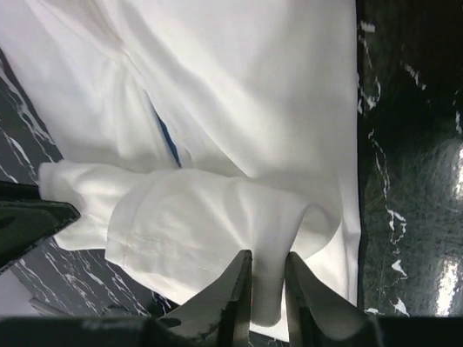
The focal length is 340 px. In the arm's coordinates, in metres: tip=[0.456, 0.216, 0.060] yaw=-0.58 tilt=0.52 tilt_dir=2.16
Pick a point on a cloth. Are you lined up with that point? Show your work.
Cloth: at (249, 82)
Where the gripper would land: (293, 220)
Gap right in the image ≈ -0.025 m
Gap up in the image ≈ 0.062 m
Image right, in the arm's axes = (cos(yaw), sin(yaw)) = (cos(-0.58), sin(-0.58)) = (0.836, -0.548)
Image up, in the arm's axes = (-sin(yaw), cos(yaw)) = (0.548, 0.836)
Move = gap right · image right + gap up · image up = -0.025 · (0.836, -0.548) + 0.062 · (0.548, 0.836) = (0.013, 0.066) m
New position = tip + move = (0.456, 0.216) + (0.013, 0.066) = (0.469, 0.282) m
Length of the move = √(0.013² + 0.066²) = 0.067 m
Lined up (within 0.02 m)? 0.067 ≥ 0.02, so no
